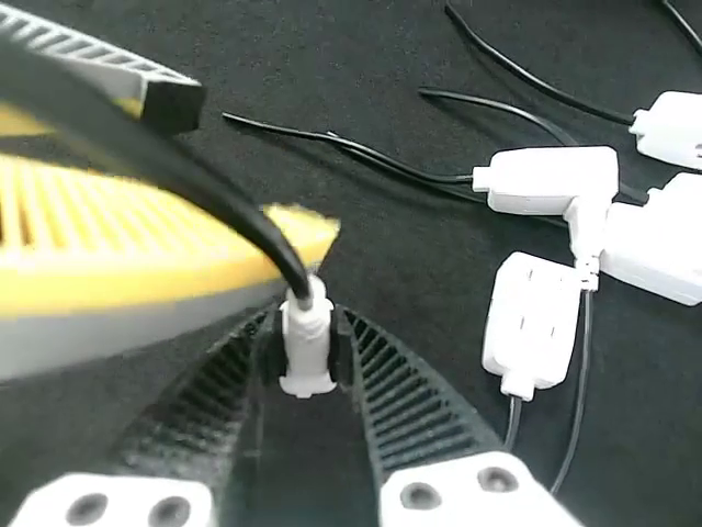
Order the white plug and the outlet sockets by distance to the camera: which is closest?
the white plug
How long is one of the outlet sockets, as best you can tell?
around 5.6 cm
